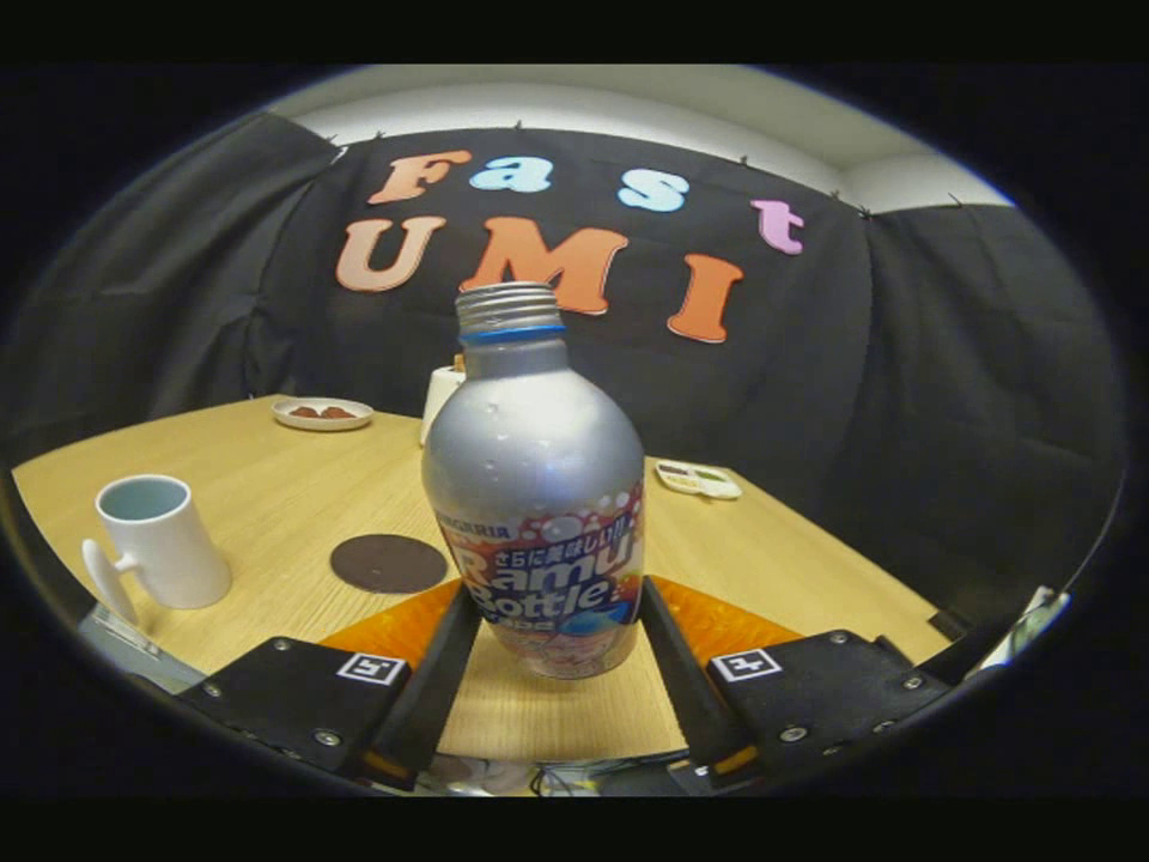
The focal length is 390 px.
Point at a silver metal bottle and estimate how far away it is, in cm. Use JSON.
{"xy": [533, 447], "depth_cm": 9.2}
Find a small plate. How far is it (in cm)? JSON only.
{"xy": [315, 423], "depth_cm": 56.8}
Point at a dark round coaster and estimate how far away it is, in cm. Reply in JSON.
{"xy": [384, 564], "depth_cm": 25.5}
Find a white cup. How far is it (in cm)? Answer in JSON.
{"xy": [448, 378], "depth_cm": 65.2}
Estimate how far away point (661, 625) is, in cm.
10.9
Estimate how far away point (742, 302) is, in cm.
78.3
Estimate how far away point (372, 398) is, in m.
0.91
